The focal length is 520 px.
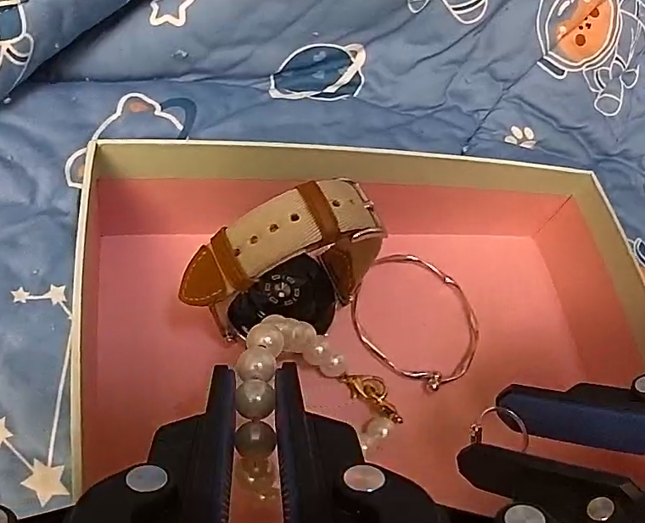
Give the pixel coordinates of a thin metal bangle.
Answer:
[417,313]

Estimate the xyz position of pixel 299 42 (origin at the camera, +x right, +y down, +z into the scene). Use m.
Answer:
(-0.009, -0.101, 0.226)

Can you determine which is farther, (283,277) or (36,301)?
(283,277)

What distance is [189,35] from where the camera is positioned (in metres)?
0.204

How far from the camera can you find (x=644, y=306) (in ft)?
0.568

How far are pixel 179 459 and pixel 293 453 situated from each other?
20 mm

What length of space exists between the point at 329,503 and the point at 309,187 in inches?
3.17

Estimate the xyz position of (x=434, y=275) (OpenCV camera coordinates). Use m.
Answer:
(0.045, 0.006, 0.206)

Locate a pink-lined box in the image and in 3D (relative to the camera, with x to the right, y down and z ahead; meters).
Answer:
[610, 216], at (0.119, -0.017, 0.190)

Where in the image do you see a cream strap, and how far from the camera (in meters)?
(293,251), 0.128 meters

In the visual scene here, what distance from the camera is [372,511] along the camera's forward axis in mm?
73

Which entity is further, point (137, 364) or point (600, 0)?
point (600, 0)

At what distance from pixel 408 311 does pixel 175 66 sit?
0.470ft

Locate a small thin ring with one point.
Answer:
[500,427]

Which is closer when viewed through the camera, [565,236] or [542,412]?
[542,412]

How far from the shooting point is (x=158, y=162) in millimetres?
147

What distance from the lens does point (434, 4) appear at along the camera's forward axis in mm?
231

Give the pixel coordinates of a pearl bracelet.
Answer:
[259,395]

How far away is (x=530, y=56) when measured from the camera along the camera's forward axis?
0.260 meters

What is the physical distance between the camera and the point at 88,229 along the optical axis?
0.405ft

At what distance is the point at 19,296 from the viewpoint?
0.473 ft

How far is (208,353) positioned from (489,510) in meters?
0.113
